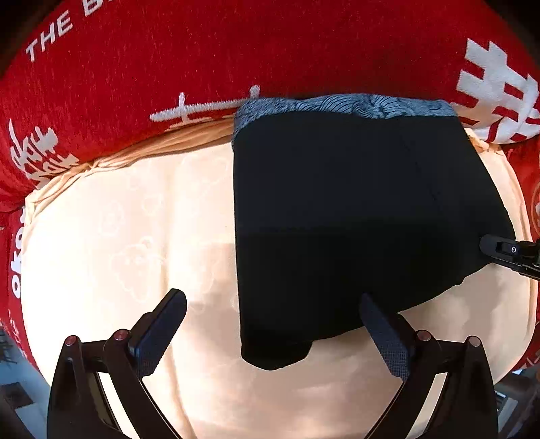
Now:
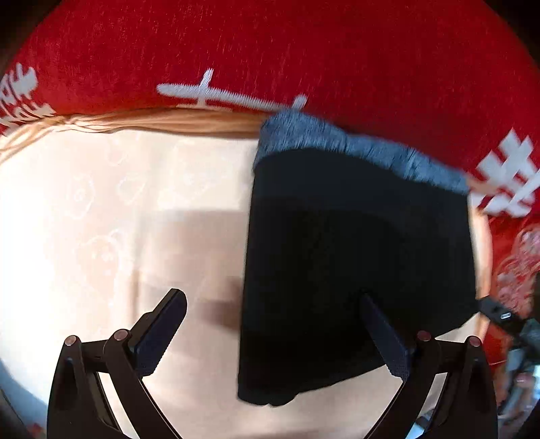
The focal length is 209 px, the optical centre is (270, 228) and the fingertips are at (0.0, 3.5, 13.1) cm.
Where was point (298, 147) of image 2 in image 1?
[254, 120]
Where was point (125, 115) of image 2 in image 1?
[136, 148]
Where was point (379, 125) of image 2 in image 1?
[330, 83]
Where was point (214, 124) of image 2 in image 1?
[206, 135]
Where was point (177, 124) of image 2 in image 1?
[178, 144]
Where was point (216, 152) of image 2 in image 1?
[213, 157]
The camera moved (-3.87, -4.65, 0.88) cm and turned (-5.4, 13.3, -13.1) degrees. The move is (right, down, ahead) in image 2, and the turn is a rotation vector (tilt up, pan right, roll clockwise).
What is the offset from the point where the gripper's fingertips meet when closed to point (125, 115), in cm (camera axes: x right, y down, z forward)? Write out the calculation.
In image 1: (136, 148)
Lens distortion: large, but it has little effect on this depth
With the camera's turn undone = (136, 148) rotated by (5.4, -13.3, 13.1) degrees = (76, 62)
Parallax in y = 62 − 115 = -53 px
Pixels from centre = 62 − 228 = -166 px
Depth = (focal length × move down − pixels from centre × move ahead) / parallax = (209 × (-4.65) − (-166) × 0.88) / (-53) = (-971.85 − (-146.08)) / (-53) = -825.77 / (-53) = 15.6 cm
Right of the camera ≈ -15.2 cm
Down from the camera ≈ -11.8 cm
From the fingertips = (right, down, depth) − fingertips = (-15.2, -11.8, 15.6) − (0.0, 3.5, 13.1) = (-15.2, -15.3, 2.5) cm
Would the fingertips close on that exact spot? no
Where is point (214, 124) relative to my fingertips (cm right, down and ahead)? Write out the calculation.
In image 1: (206, 135)
Lens distortion: too large to triangulate
Depth by eye ≈ 17.7 cm
Right of the camera ≈ -5.3 cm
Down from the camera ≈ -9.9 cm
From the fingertips = (right, down, depth) − fingertips = (-5.3, -9.9, 17.7) − (0.0, 3.5, 13.1) = (-5.3, -13.4, 4.6) cm
Would the fingertips close on that exact spot? no
